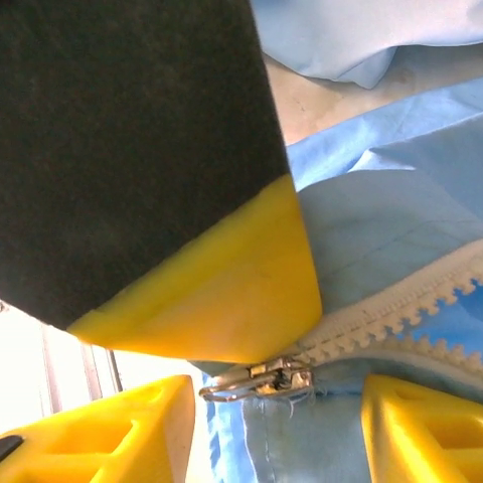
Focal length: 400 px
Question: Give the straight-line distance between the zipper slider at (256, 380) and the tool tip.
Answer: 15mm

